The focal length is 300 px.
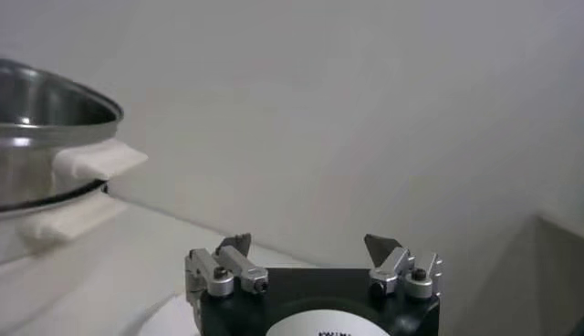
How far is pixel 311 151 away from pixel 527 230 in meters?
0.480

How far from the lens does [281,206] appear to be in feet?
1.975

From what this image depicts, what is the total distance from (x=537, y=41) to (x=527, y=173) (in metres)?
0.241

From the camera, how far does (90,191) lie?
0.983 ft

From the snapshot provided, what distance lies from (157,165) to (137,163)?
0.947ft

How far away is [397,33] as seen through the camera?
521 millimetres

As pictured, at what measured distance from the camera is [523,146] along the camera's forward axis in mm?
569

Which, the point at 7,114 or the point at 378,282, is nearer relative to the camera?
the point at 378,282

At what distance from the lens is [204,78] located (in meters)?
0.545

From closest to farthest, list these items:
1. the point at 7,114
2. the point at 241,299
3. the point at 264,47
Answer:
the point at 241,299 → the point at 7,114 → the point at 264,47

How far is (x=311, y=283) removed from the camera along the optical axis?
155mm

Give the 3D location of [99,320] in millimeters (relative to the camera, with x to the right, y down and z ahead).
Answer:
(-227, 174, 342)

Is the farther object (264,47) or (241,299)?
(264,47)

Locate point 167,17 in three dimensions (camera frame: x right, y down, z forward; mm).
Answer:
(-225, -266, 521)

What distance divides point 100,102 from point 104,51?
21.7 centimetres

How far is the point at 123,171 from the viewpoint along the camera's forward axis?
288 millimetres

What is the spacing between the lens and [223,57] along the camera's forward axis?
0.535m
